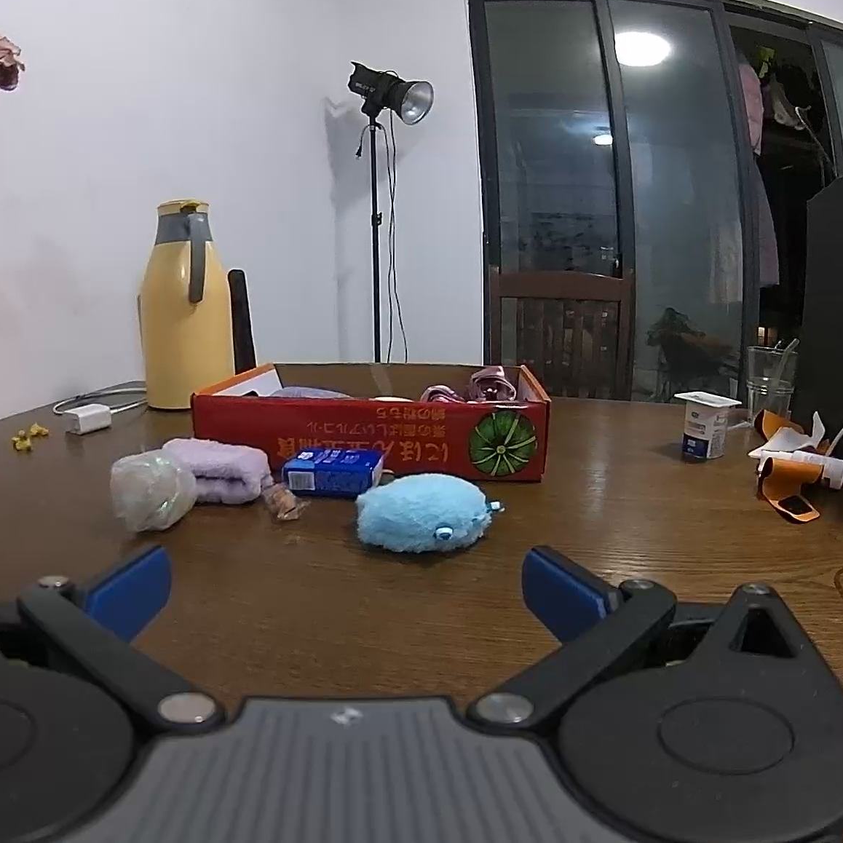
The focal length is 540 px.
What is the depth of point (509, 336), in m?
1.393
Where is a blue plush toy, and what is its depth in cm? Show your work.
Location: (417, 512)
Endpoints: (358, 514), (499, 510)
Size in pixels = √((499 - 358)² + (514 - 510)²) = 141 px
Physical size ≈ 9.3 cm
Depth = focal length · physical size / size in pixels = 540 · 9.3 / 141 = 35.6 cm
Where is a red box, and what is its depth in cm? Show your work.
Location: (469, 440)
Endpoints: (192, 417), (548, 424)
Size in pixels = √((548 - 192)² + (424 - 417)²) = 356 px
Physical size ≈ 32.6 cm
Depth = focal length · physical size / size in pixels = 540 · 32.6 / 356 = 49.4 cm
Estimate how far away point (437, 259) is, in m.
2.072
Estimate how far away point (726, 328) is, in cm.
184.1
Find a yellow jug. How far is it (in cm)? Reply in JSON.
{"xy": [186, 322], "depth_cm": 73.7}
